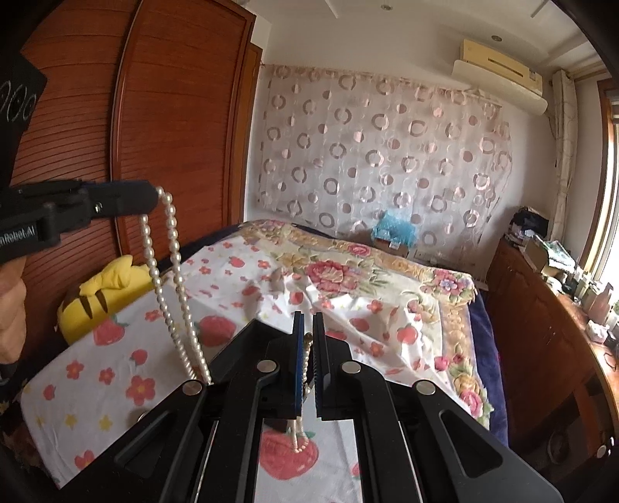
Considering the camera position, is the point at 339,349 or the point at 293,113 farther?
the point at 293,113

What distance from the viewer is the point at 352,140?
178.4cm

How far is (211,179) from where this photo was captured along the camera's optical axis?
115.7cm

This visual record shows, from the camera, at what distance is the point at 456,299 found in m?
1.05

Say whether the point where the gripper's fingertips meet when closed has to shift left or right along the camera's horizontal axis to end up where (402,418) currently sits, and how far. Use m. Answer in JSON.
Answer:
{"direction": "right", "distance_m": 0.030}

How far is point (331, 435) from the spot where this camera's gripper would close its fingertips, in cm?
23.3

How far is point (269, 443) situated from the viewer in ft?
0.77

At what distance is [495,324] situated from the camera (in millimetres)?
1339

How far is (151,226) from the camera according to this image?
875mm

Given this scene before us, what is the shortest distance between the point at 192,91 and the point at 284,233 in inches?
38.31

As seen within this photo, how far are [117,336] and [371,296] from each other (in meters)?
0.95

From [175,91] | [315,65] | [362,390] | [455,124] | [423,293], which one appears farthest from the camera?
[315,65]

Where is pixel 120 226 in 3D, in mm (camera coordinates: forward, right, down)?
(713, -734, -134)

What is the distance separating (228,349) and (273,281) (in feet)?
2.34

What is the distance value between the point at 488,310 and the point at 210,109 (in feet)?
7.71

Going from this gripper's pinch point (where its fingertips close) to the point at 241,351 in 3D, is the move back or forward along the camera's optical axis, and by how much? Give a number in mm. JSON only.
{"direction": "forward", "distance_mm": 211}

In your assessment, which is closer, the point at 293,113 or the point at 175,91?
the point at 175,91

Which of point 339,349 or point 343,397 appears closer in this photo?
point 343,397

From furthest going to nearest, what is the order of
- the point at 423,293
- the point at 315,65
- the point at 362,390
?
the point at 315,65 → the point at 423,293 → the point at 362,390

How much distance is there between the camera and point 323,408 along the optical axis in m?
0.07

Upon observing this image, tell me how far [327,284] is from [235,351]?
2.531 feet

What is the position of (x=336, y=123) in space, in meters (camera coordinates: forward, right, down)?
(1.772, 0.232, -1.160)

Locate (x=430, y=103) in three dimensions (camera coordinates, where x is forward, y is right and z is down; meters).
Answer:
(1.412, 0.969, -1.251)

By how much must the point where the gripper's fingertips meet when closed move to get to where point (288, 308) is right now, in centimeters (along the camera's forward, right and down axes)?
(73.8, -7.7, 14.1)

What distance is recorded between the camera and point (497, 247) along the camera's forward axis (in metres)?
1.62

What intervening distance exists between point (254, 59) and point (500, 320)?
301.0cm

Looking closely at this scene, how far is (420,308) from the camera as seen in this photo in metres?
0.98
